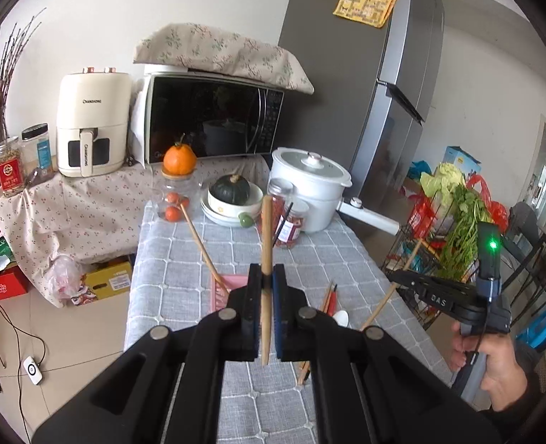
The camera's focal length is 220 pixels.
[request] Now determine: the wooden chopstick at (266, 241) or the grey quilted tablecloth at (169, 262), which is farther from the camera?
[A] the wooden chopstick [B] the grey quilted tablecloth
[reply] [B]
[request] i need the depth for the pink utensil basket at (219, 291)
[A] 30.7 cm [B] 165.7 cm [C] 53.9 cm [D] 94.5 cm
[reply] [A]
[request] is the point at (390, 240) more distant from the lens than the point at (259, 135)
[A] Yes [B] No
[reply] [A]
